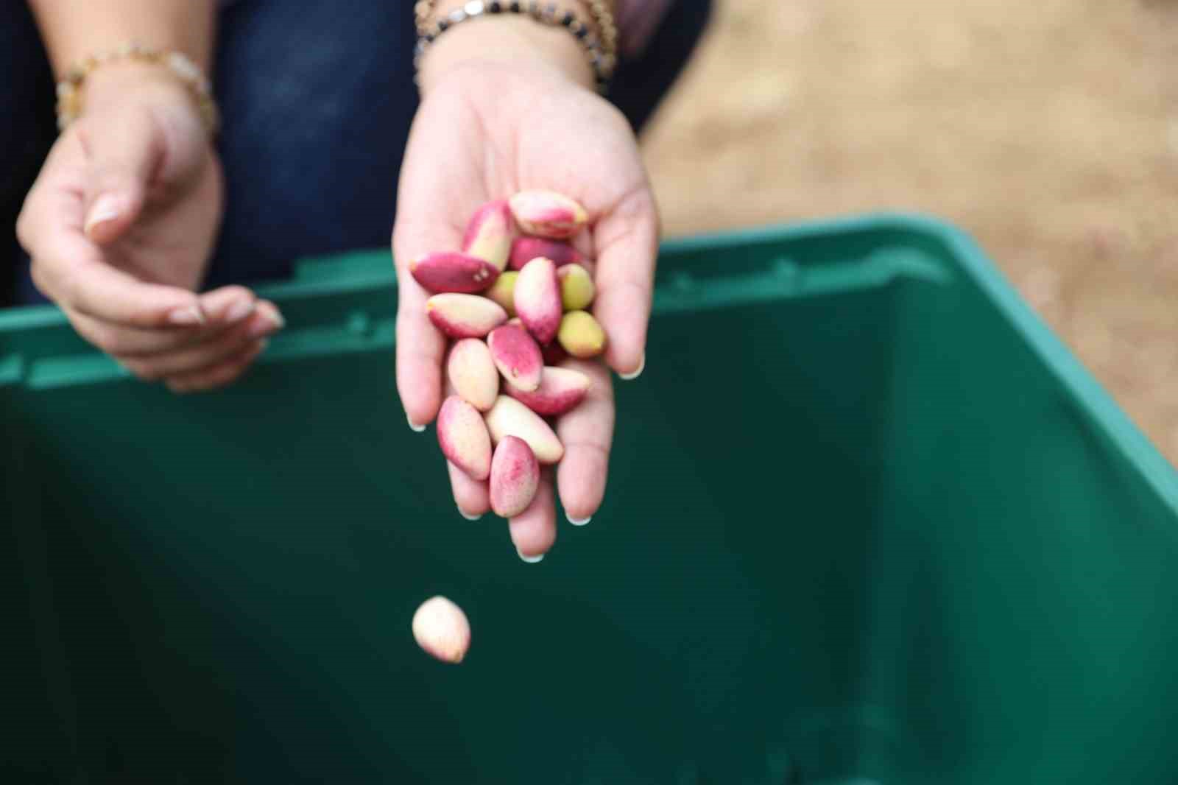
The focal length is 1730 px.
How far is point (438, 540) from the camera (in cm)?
62.7
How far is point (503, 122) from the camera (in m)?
0.62
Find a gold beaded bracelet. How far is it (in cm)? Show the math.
Location: (137, 56)
Edge pixels: (59, 82), (211, 85)
Apparent size = sqrt((211 - 59)^2 + (85 - 82)^2) = 152 px
Actual size ≈ 6.0 cm
Distance = focal length * actual size / apparent size = 1730 * 6.0 / 152 = 68.3 cm
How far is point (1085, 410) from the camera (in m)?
0.55
